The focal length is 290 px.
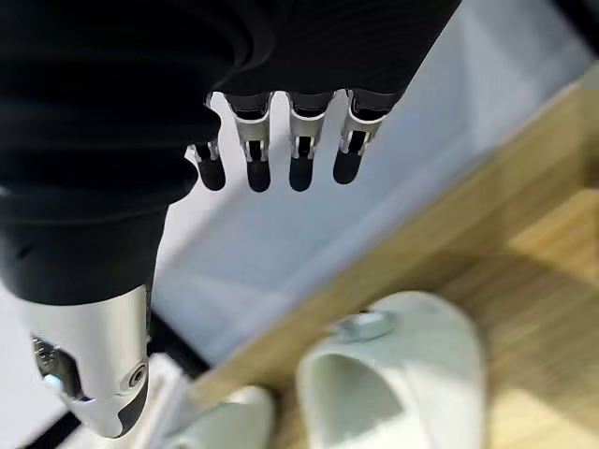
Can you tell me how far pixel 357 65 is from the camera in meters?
0.074

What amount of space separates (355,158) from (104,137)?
0.431 ft

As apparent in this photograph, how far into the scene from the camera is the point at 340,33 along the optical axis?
6.4 cm

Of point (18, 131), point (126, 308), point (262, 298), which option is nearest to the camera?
point (18, 131)

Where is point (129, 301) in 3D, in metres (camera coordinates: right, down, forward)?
(-0.038, 0.015, 0.072)

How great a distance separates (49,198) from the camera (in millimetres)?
52

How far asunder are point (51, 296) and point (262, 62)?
0.223 feet

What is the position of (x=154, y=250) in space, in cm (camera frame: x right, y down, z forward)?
(-3.3, 0.3, 7.4)

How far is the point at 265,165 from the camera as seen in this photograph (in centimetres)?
17.9

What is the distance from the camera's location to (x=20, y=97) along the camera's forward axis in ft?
0.147

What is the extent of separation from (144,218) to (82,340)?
3.3cm

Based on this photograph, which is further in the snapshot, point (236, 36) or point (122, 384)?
point (122, 384)

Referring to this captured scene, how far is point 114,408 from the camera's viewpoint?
0.083m

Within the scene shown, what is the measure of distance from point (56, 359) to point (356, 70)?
10.2cm

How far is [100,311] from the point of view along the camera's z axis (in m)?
0.068

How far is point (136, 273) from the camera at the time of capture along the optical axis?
0.230ft

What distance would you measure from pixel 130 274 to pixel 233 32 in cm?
5.5

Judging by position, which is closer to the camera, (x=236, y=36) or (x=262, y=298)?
(x=236, y=36)

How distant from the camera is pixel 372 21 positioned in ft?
0.202

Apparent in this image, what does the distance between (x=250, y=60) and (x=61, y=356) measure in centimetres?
8.1

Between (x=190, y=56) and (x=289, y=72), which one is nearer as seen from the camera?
(x=190, y=56)

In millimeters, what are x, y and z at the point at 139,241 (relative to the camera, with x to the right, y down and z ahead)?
(-33, 1, 67)

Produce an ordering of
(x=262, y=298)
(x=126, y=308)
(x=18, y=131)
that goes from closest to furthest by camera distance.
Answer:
1. (x=18, y=131)
2. (x=126, y=308)
3. (x=262, y=298)
